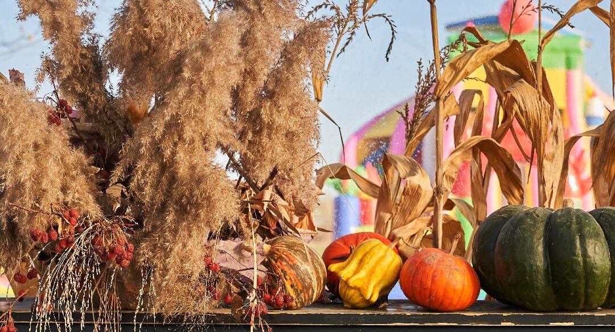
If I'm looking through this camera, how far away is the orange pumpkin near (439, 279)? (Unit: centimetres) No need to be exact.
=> It's 178 cm away.
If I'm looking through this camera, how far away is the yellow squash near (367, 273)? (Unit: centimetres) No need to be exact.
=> It's 186 cm away.
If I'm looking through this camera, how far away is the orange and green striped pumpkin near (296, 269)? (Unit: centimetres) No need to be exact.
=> It's 181 cm away.
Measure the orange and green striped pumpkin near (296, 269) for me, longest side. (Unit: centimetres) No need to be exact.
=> It's 15 cm long.
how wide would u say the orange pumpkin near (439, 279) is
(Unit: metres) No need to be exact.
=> I'd estimate 0.16 m.
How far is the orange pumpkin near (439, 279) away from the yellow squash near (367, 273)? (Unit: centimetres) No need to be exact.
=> They're about 16 cm apart.
